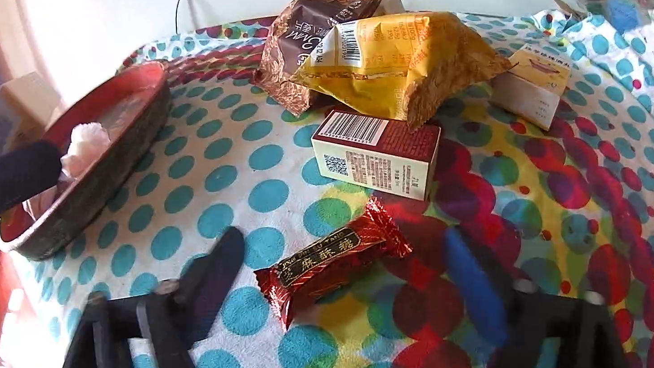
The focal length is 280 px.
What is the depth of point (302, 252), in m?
0.107
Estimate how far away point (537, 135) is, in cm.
15.7
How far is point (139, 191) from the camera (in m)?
0.173
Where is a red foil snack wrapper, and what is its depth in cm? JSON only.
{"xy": [325, 265], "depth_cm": 9.9}
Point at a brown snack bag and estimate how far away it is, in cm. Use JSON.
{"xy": [308, 17], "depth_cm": 20.7}
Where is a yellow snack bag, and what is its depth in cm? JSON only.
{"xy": [390, 66], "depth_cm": 15.1}
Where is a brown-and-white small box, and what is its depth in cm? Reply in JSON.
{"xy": [370, 152], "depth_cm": 12.9}
